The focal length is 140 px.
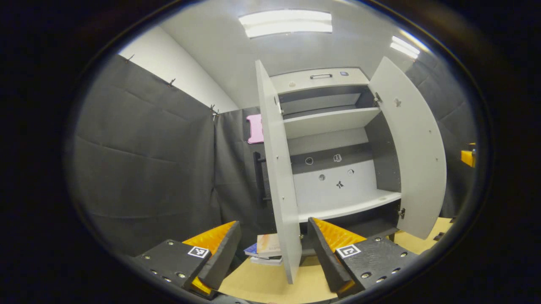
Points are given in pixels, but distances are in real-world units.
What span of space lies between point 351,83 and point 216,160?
3.886ft

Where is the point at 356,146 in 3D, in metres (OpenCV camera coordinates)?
(0.501, -0.044, 0.676)

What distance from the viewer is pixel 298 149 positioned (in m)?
0.784

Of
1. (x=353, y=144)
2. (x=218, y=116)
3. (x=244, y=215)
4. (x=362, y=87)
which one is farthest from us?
(x=218, y=116)

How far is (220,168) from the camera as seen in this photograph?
43.28 inches

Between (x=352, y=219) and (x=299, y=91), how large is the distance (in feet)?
2.714

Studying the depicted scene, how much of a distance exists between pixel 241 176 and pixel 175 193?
0.540m

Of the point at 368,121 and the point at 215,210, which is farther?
the point at 215,210

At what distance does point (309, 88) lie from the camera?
1.872ft

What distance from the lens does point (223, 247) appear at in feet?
0.298

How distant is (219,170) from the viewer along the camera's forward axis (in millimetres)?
1097

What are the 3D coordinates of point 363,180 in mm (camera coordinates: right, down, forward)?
(526, 171, 616)

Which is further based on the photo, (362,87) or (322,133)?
(322,133)

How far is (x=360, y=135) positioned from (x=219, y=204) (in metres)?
1.186

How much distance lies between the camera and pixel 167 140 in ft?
2.463

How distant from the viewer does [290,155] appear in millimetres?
790

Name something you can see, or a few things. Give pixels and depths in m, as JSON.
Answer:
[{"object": "shoe cabinet", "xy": [334, 126], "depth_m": 0.667}]

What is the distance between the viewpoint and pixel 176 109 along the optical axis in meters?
0.879
